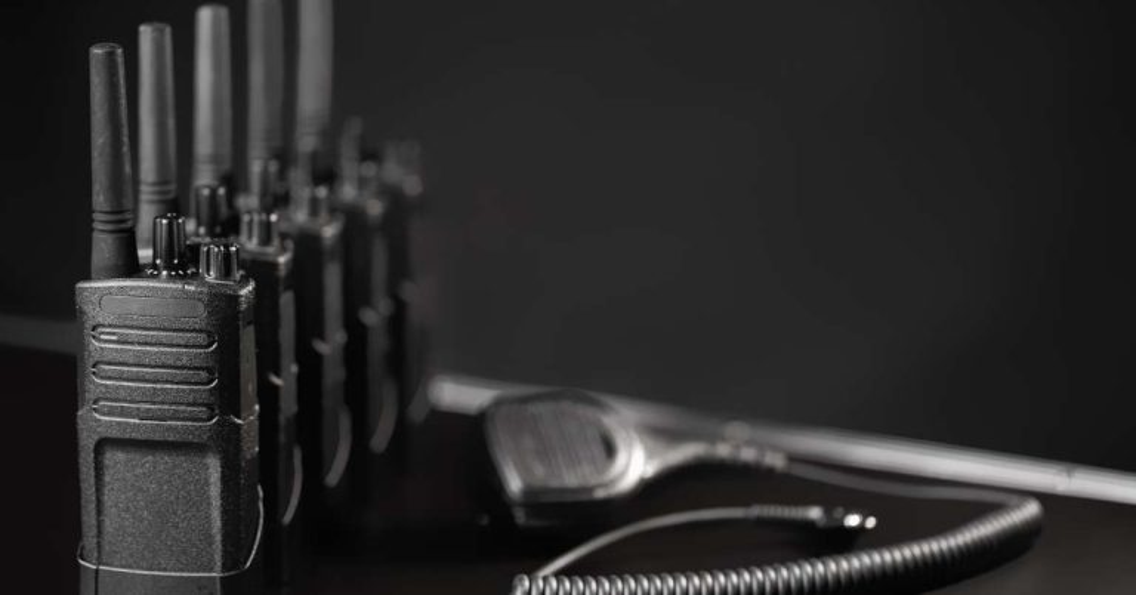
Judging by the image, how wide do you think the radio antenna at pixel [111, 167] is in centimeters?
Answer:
approx. 1.2 cm
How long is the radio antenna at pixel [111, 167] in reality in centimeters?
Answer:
approx. 7.3 cm
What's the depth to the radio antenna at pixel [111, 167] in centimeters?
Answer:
approx. 77.8 cm
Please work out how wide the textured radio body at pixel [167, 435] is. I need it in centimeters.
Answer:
approx. 5.6 cm
